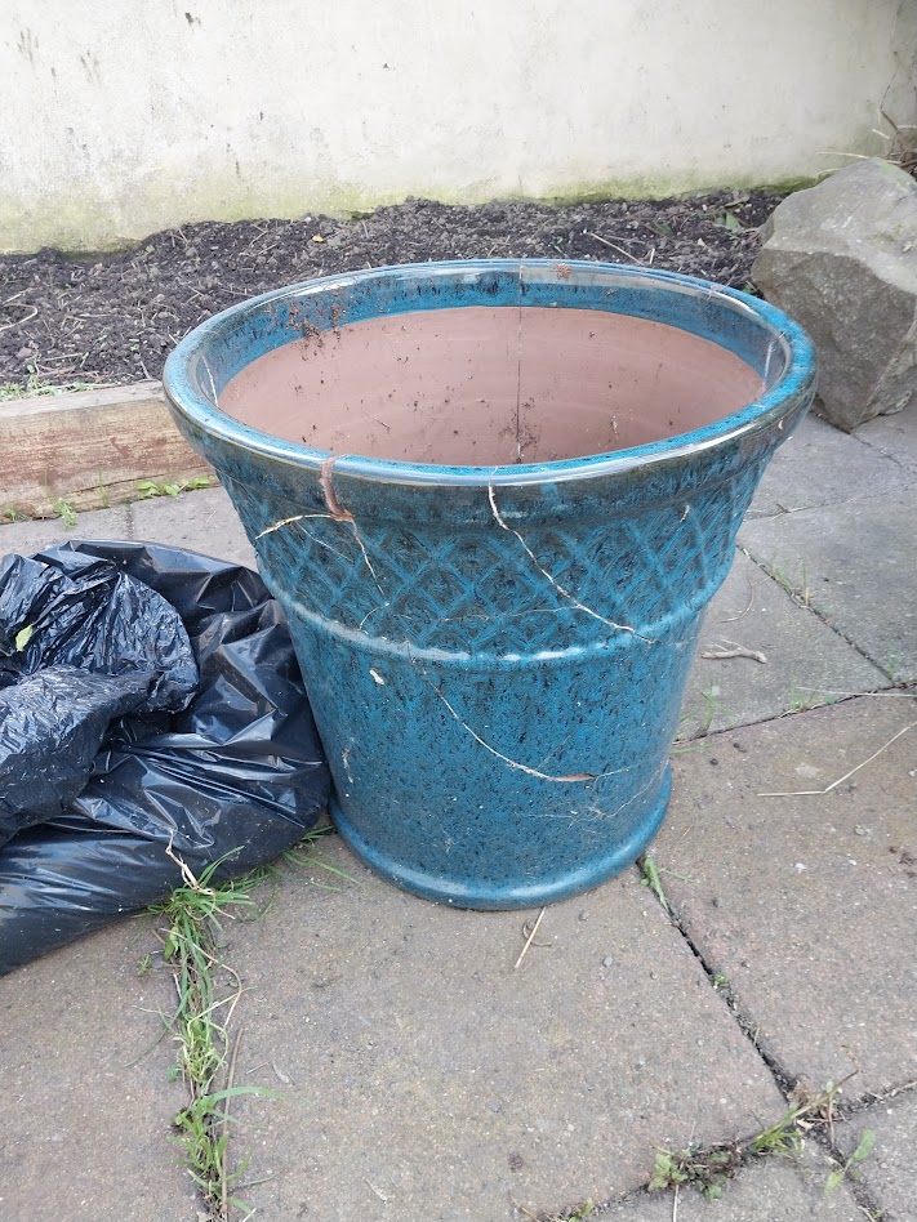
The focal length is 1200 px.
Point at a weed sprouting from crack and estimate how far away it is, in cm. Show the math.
Position in the image: (757, 1146)
Endpoints: (649, 1182), (873, 1138)
Apparent span = √((873 - 649)² + (1182 - 1138)²) = 228 px
Actual span ≈ 17.4 cm
Distance = focal length × actual span / apparent span = 1200 × 17.4 / 228 = 91.6 cm
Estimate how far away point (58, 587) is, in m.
1.182
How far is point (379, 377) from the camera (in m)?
1.151
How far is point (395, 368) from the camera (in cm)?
115.2
